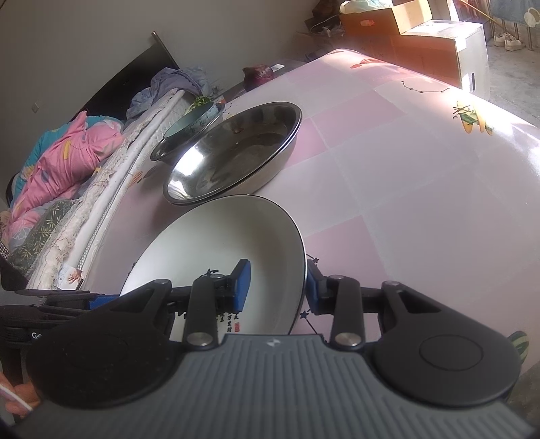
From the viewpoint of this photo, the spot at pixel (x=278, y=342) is 5.6 centimetres away.
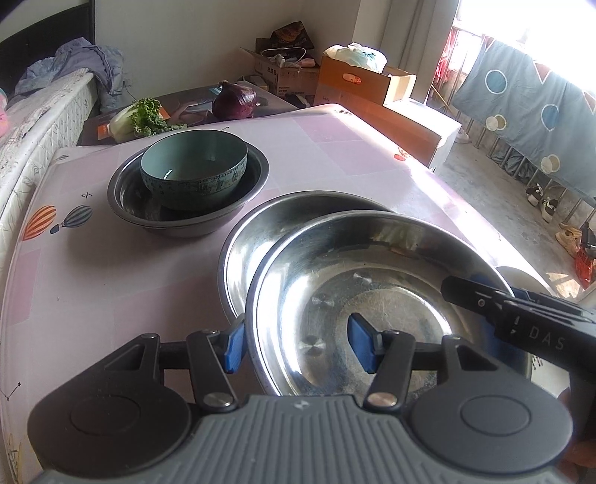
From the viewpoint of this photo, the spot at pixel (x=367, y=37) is 113.0 centimetres away.
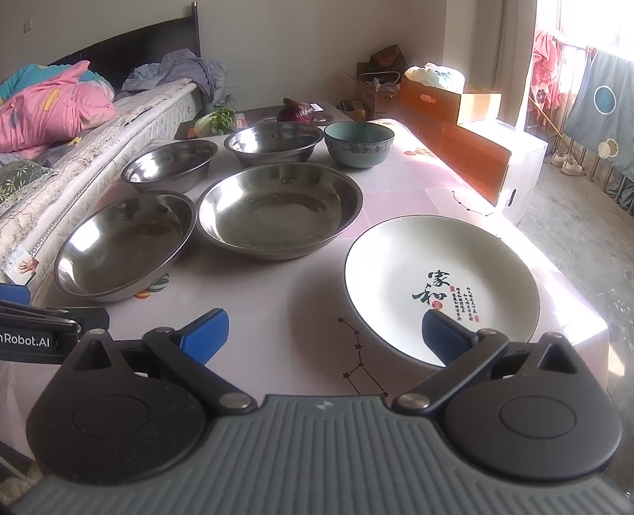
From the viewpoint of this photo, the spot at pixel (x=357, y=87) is 175.4 centimetres away.
